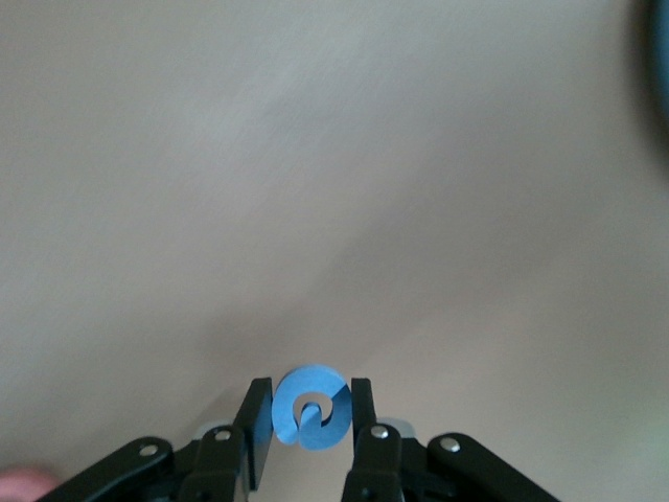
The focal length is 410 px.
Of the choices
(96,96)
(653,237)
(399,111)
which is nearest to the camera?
(96,96)

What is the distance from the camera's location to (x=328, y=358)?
20.1 centimetres

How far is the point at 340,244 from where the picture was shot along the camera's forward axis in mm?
200

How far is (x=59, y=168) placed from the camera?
0.530 ft

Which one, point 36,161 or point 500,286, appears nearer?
point 36,161

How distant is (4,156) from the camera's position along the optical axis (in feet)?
0.511

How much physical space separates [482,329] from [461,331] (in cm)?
1.4

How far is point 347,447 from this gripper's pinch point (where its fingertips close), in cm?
6.0

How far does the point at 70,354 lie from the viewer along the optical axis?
6.53 inches

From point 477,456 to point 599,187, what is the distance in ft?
0.710

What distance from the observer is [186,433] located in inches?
7.16

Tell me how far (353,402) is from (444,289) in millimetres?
102

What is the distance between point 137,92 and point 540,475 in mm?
304

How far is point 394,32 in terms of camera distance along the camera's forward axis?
0.666ft

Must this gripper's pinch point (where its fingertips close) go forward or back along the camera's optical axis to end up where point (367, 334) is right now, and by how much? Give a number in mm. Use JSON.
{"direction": "forward", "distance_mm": 43}

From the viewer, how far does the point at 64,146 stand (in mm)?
162

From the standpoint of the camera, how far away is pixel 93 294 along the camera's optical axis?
0.168 metres

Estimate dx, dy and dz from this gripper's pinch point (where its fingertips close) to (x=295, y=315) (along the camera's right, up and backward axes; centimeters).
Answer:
(-0.9, 3.0, -3.1)

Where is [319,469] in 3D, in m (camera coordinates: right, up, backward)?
(-0.009, -0.109, -0.202)

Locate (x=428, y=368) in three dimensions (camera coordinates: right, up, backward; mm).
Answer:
(49, -63, -219)

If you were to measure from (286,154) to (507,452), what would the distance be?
0.212 metres

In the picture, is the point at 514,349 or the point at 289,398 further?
the point at 514,349

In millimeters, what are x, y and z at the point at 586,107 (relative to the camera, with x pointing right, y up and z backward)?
(152, 88, -244)

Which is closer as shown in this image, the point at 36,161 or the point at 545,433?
the point at 36,161

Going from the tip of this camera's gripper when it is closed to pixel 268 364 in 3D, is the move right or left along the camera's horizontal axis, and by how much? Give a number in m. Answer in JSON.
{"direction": "left", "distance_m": 0.022}

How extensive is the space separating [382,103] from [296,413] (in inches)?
6.23

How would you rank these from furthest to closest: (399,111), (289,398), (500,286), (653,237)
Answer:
1. (653,237)
2. (500,286)
3. (399,111)
4. (289,398)
